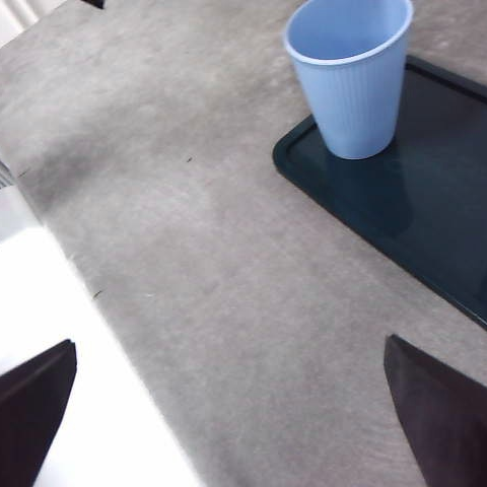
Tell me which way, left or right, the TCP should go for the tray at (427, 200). right
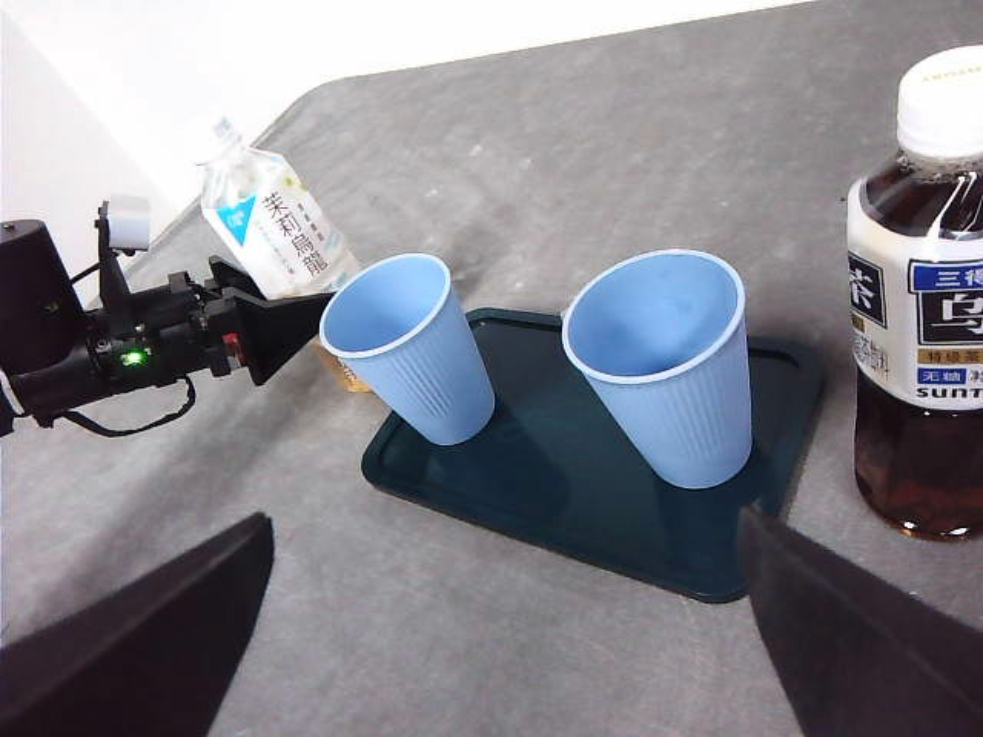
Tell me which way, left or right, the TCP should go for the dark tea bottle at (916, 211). right
